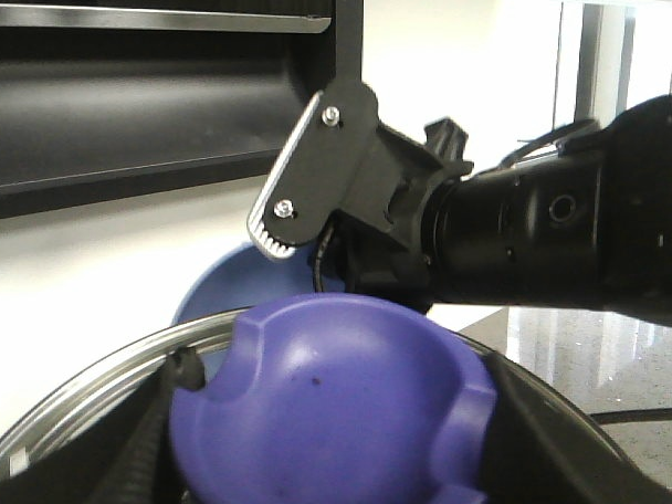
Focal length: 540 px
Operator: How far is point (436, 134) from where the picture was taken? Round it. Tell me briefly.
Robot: It's about 25 centimetres away.
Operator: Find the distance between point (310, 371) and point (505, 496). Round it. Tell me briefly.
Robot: Around 4 centimetres.
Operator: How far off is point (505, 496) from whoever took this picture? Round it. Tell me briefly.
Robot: About 9 centimetres from the camera.
